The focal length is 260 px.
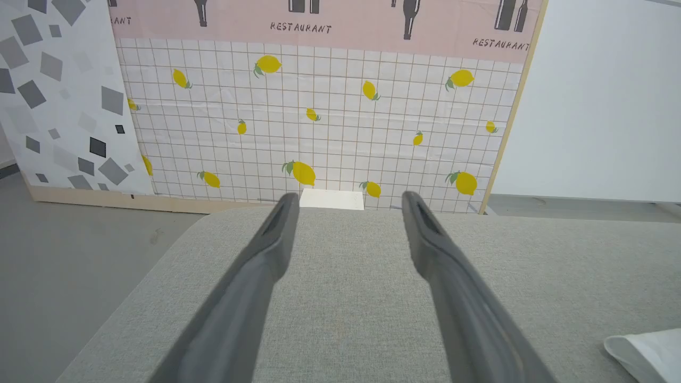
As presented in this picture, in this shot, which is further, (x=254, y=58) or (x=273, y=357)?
(x=254, y=58)

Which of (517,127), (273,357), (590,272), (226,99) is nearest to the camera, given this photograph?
(273,357)

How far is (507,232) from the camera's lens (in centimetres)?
40.1

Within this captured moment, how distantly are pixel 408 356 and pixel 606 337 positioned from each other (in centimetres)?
19.9

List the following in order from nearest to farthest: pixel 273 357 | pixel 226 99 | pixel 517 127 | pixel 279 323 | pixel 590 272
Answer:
pixel 273 357
pixel 279 323
pixel 590 272
pixel 226 99
pixel 517 127

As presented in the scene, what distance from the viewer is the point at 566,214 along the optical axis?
1183 mm

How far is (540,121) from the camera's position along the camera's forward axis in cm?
104.3

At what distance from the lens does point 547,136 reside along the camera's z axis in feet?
3.509

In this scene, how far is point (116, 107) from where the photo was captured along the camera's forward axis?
2.829ft

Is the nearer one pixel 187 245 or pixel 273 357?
pixel 273 357

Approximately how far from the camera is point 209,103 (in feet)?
2.810

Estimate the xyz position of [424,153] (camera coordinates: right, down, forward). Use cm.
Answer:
(29.9, -10.1, 91.6)

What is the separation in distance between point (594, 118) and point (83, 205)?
7.129 ft

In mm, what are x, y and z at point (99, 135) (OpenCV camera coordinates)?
(-861, -168, 911)

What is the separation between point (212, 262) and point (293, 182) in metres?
0.651

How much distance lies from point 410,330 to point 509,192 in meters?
1.184

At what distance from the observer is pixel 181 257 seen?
1.133 ft

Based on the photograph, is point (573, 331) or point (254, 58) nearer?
point (573, 331)

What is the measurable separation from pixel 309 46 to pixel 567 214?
1343mm

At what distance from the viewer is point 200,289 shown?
29.3cm

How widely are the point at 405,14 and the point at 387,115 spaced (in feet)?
0.951

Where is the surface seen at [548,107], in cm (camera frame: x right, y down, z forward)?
(83.6, -29.7, 101.9)

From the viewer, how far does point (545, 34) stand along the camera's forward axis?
903 mm
